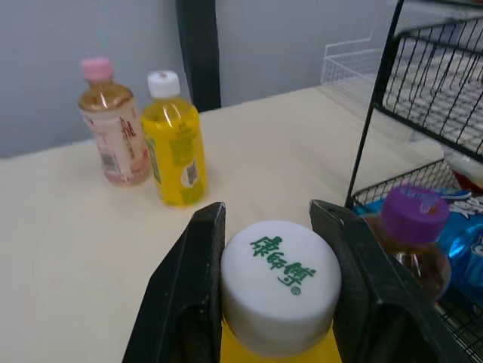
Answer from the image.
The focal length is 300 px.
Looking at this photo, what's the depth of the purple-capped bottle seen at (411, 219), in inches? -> Somewhere near 5.7 in.
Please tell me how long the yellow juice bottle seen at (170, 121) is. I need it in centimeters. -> I'd put the yellow juice bottle seen at (170, 121) at 15.4 cm.
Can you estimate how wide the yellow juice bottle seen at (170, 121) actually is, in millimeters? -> Close to 57 mm.
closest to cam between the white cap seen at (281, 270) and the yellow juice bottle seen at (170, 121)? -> It looks like the white cap is nearer.
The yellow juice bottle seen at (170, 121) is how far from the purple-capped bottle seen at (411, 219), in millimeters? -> approx 230 mm
